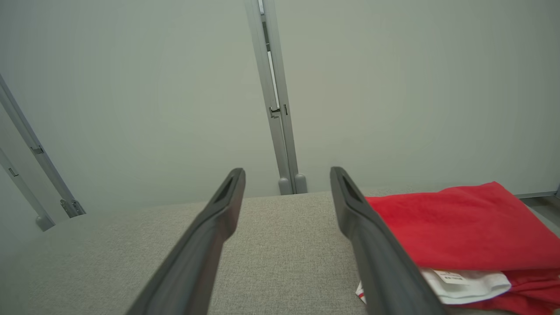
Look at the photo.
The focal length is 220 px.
Query: Between the surface at column 506, row 198 and the surface at column 449, row 42, how much farther out is the latter? (Unit: cm) No need to be exact.
Result: About 19 centimeters
Query: Let me know the depth of the surface at column 101, row 229. (Unit: cm) No need to be exact.
Result: About 44 centimeters
Query: Give the 3D distance separating the surface at column 101, row 229 and the surface at column 429, row 262. (Unit: cm) No need to be exact.
Result: About 57 centimeters
Query: I'd like to know which is nearer the camera: the surface at column 119, row 131 or the surface at column 429, row 262.
Result: The surface at column 429, row 262
Query: Give me the range from the camera to the surface at column 243, row 102. (Unit: cm) No need to be exact.
Result: About 56 centimeters
Query: how about the surface at column 244, row 92, is it farther than 100 centimeters from the camera
Result: Nope
Query: Between the surface at column 449, row 42 and the surface at column 244, row 92, what's the distance? (Unit: cm) No need to be exact.
Result: About 46 centimeters
